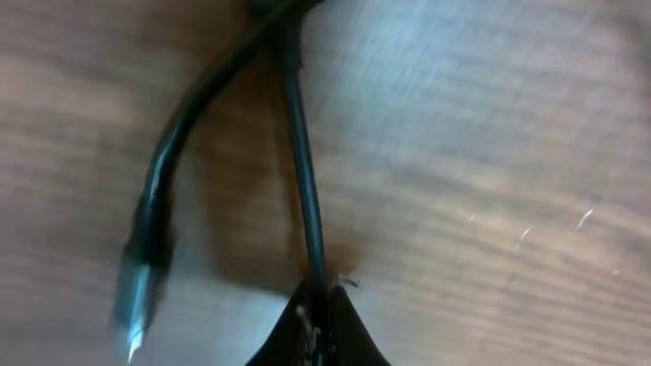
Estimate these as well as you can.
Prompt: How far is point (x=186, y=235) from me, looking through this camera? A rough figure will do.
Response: Looks like 88 millimetres.

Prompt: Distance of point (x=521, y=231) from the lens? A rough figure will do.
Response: The depth is 99 millimetres.

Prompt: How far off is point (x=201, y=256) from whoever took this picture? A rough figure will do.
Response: I'd say 91 millimetres.

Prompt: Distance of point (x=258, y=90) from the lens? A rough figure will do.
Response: 78 millimetres, roughly.

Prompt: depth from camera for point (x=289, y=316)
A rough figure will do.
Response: It's roughly 73 millimetres from the lens.

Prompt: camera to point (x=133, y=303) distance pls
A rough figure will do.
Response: Its depth is about 92 millimetres.

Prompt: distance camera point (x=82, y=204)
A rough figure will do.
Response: I'd estimate 84 millimetres.

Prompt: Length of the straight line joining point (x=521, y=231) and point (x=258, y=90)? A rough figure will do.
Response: It comes to 86 millimetres.

